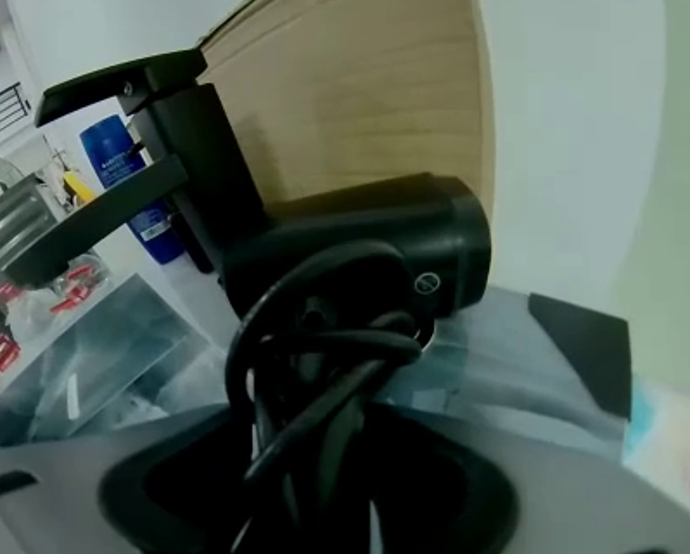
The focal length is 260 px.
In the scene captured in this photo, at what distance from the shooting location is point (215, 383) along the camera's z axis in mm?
287

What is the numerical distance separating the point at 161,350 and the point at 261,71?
391 mm

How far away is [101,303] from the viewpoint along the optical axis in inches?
9.78

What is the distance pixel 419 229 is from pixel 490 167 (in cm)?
5.8

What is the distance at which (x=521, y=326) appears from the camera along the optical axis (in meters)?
0.126

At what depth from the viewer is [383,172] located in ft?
0.517

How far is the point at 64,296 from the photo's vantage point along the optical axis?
51.9 centimetres

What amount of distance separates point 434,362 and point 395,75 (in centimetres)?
14.7

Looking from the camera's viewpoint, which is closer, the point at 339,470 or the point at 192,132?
the point at 339,470

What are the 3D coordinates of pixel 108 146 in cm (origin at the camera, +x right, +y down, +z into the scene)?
(-24.2, -13.9, 18.8)

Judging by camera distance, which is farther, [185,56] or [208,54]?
[208,54]

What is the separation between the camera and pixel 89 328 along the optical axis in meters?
0.239

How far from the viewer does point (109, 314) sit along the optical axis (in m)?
0.260

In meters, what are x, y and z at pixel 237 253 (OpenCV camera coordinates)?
(-0.050, -0.011, 0.115)

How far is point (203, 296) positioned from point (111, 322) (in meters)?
0.203

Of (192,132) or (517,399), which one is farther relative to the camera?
(192,132)

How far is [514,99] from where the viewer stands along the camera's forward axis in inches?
4.03

